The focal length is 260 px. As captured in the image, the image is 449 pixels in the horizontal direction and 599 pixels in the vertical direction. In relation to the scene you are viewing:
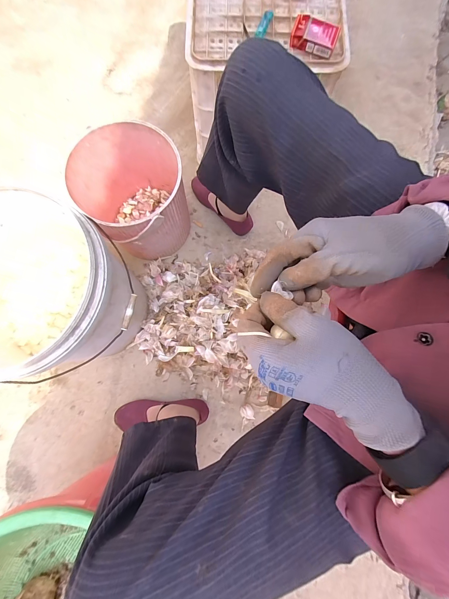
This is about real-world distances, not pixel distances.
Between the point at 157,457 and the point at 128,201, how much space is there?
27.29 inches

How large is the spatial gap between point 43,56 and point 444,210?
49.84 inches

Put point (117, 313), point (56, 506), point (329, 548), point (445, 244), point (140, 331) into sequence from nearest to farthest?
point (445, 244) → point (329, 548) → point (56, 506) → point (117, 313) → point (140, 331)

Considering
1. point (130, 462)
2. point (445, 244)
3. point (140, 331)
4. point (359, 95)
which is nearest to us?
point (445, 244)

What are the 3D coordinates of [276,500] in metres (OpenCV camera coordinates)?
(0.051, 0.196, 0.251)

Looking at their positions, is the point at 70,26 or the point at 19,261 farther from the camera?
the point at 70,26

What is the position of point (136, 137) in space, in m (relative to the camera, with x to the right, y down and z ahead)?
(-0.203, -0.374, 0.593)

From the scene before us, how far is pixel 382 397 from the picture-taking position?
0.178m

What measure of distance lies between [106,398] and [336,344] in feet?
2.259

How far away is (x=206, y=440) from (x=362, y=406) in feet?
1.959

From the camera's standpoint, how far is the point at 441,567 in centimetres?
15.7

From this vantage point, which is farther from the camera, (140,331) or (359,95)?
(359,95)

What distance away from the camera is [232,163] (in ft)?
1.319

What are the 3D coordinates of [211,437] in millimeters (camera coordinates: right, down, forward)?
(-36, 365, 677)

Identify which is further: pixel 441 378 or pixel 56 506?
pixel 56 506

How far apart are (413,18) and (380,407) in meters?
1.447

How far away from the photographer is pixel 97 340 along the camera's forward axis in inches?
19.64

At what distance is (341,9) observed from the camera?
54.3cm

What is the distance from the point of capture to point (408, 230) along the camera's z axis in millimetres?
213

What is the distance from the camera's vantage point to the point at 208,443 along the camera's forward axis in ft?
2.209

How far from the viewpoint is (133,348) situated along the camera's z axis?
2.354ft

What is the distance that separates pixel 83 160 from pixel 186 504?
691 mm

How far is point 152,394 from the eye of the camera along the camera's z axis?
0.700 metres
